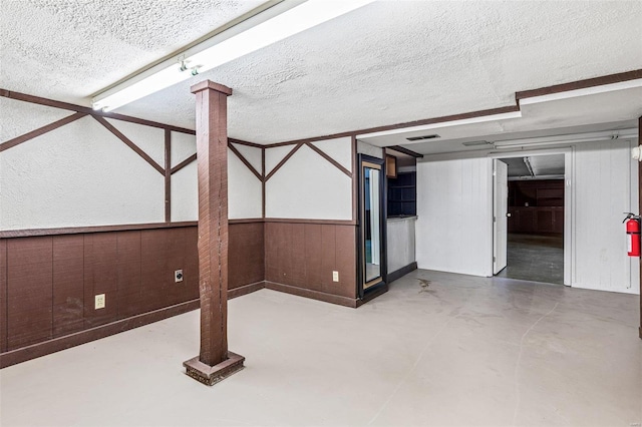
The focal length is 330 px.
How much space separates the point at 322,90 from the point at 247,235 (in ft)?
8.74

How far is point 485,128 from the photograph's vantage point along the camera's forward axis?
3533 mm

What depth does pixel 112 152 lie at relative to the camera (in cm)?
319

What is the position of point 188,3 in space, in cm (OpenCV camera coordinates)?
(-60, -95, 147)

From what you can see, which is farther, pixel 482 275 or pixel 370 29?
pixel 482 275

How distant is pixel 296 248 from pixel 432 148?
2.89 metres

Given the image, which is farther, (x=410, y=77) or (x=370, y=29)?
(x=410, y=77)

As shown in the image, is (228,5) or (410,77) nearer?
(228,5)

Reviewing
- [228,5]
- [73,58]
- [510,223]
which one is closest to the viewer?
[228,5]

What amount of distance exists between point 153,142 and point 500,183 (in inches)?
219

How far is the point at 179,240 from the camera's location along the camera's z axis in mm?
3756

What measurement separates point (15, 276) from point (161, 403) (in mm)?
1693

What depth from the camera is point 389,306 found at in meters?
4.02

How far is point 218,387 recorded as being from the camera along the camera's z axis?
2.27m

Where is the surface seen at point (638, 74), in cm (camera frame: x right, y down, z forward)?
(215, -94, 220)

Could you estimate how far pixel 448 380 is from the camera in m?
2.32

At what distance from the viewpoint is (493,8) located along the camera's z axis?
1485mm

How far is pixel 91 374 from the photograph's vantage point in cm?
242

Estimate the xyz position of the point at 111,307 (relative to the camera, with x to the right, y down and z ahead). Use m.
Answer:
(-2.04, 0.91, 3.17)

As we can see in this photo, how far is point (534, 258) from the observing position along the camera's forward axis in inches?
283

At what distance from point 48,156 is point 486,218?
5.76 metres

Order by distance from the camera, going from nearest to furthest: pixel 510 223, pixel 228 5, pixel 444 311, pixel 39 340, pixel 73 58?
pixel 228 5 < pixel 73 58 < pixel 39 340 < pixel 444 311 < pixel 510 223

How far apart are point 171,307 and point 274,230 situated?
1.74m
